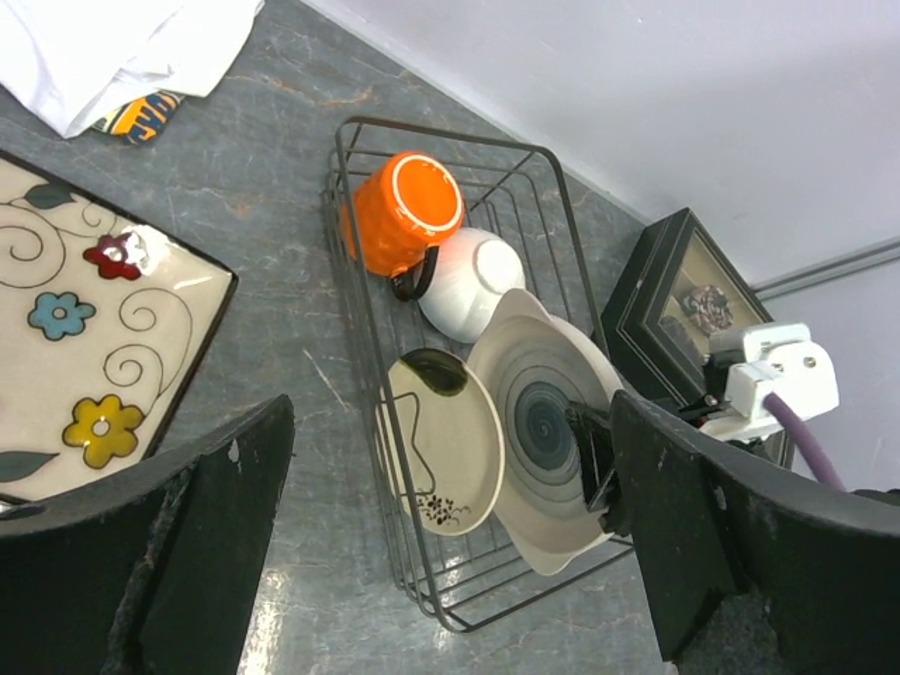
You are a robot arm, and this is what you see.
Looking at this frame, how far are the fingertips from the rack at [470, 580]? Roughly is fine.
about 43 cm

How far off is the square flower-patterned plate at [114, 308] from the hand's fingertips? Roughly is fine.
about 36 cm

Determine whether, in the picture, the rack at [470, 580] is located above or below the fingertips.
below

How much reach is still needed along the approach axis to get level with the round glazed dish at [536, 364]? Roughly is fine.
about 17 cm

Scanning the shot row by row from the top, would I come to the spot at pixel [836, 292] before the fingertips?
yes

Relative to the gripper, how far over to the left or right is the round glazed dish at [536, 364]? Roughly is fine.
6 cm right

